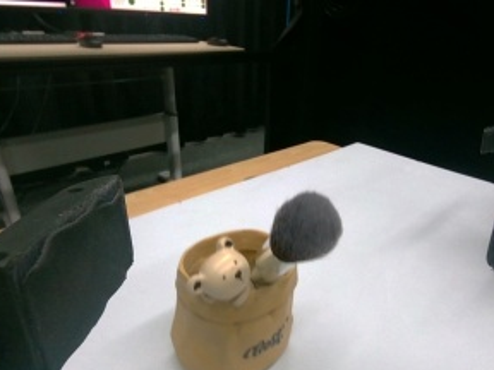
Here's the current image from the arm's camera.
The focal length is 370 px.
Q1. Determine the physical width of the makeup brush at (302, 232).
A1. 24 mm

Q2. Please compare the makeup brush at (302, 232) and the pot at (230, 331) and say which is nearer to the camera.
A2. the makeup brush

